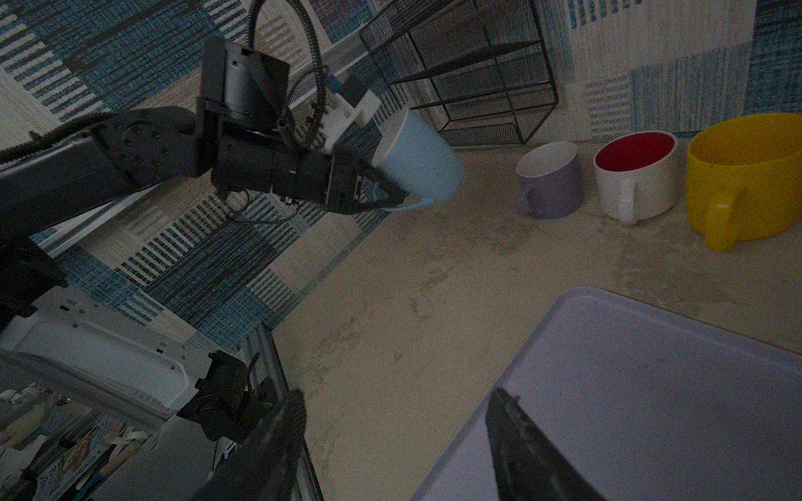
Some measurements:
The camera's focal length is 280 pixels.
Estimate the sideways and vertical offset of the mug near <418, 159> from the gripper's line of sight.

right by 3.2 centimetres, up by 2.3 centimetres

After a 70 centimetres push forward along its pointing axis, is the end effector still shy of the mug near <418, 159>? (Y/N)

N

